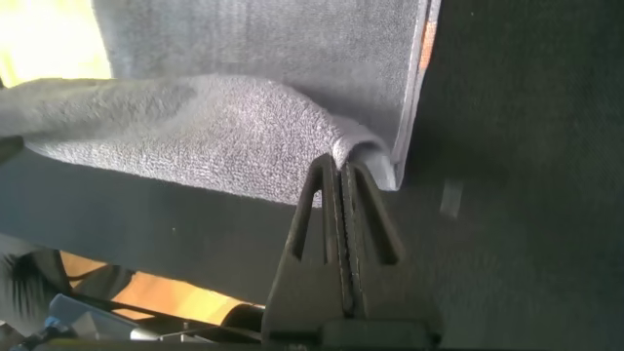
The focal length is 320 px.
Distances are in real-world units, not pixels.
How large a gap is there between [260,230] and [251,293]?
92mm

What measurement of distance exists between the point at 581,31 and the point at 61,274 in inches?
60.42

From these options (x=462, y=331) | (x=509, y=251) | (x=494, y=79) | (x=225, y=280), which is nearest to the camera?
(x=494, y=79)

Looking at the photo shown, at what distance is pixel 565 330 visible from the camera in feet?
0.819

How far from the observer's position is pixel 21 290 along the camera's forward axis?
1.125 metres

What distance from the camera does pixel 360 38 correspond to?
0.783 feet

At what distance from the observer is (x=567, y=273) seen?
237mm

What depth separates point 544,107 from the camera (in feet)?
0.698

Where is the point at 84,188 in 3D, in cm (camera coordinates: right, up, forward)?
(-32.9, -1.4, 45.8)

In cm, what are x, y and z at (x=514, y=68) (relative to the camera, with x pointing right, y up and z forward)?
(13.9, 7.5, 21.3)

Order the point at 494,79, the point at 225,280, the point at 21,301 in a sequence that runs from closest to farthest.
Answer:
1. the point at 494,79
2. the point at 225,280
3. the point at 21,301

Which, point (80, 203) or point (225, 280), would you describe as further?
point (80, 203)

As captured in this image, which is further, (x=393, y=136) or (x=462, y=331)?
(x=462, y=331)

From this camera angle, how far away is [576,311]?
243 mm

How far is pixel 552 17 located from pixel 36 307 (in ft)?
5.043

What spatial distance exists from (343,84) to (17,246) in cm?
137.4

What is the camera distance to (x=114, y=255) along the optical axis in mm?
476

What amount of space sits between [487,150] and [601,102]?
70 millimetres

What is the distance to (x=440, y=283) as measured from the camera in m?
0.280

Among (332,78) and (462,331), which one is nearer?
(332,78)

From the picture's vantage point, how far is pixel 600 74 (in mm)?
197

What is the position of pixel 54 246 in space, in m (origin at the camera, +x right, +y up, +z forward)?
(-0.443, -0.116, 0.542)

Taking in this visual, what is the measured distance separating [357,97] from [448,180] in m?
0.098
